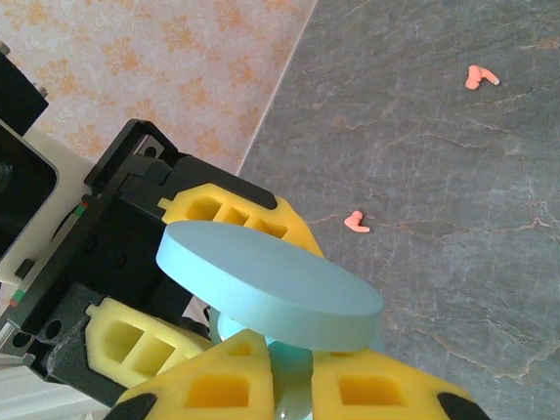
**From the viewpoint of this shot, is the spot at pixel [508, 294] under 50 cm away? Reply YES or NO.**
YES.

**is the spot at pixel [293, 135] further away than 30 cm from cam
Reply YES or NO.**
YES.

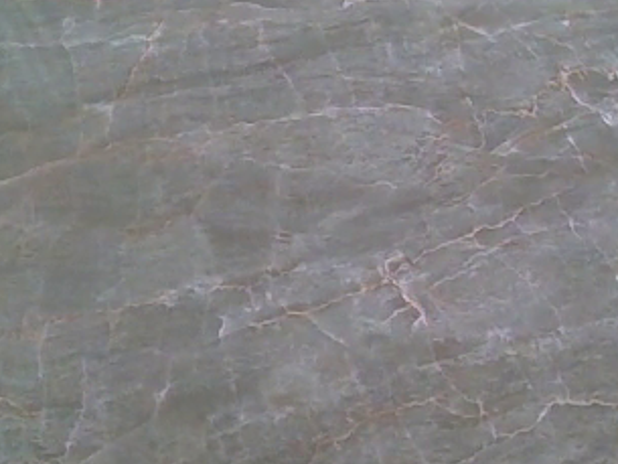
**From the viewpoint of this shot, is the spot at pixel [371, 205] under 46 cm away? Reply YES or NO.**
YES.

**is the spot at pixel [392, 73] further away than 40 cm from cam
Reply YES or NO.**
NO.

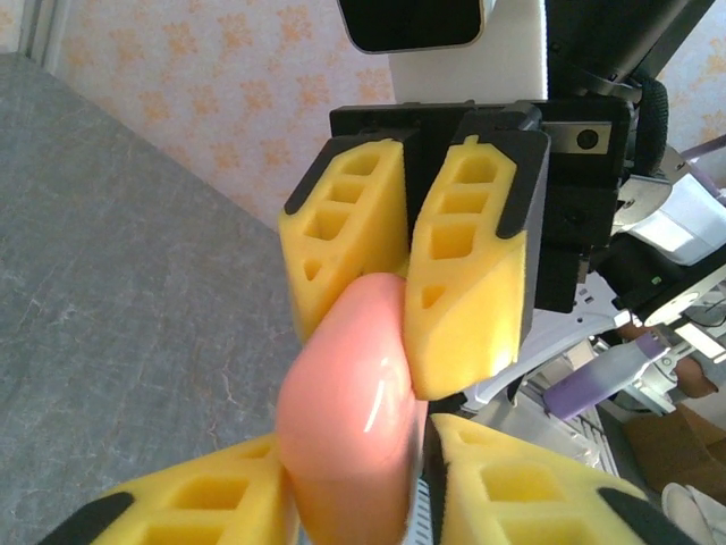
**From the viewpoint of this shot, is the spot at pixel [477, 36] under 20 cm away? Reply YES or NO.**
YES.

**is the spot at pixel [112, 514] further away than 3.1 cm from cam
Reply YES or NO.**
YES.

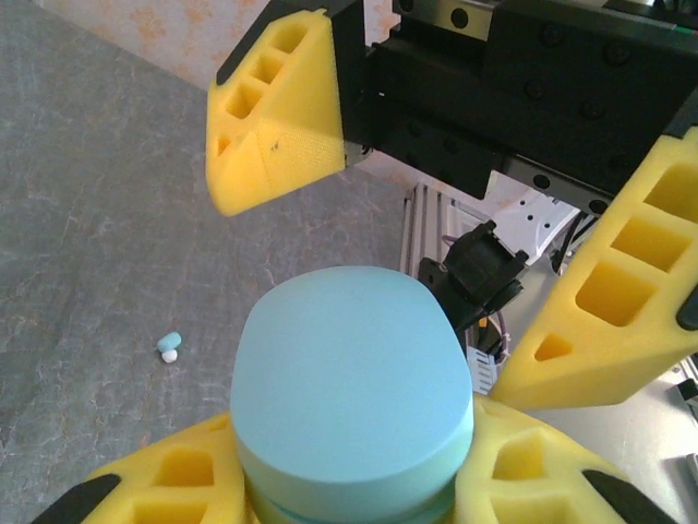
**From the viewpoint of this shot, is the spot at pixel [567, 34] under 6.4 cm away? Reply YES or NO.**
NO.

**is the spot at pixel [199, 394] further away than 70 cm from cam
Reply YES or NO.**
NO.

